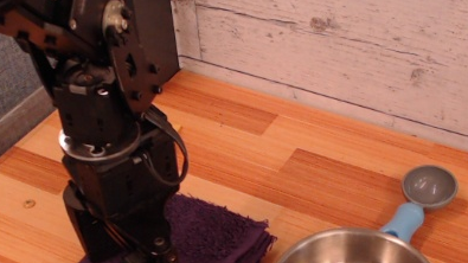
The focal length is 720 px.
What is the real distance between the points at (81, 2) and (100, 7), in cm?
1.5
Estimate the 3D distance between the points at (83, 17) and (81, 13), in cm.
0.2
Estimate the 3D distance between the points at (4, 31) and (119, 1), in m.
0.051
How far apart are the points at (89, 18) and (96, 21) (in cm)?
0.6
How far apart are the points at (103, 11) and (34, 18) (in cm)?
3.9
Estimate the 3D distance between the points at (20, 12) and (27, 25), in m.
0.016
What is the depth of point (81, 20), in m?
0.292
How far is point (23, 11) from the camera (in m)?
0.265
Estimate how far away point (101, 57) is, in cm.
31.5
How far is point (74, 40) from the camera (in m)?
0.290
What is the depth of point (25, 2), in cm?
26.6
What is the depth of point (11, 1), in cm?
25.7
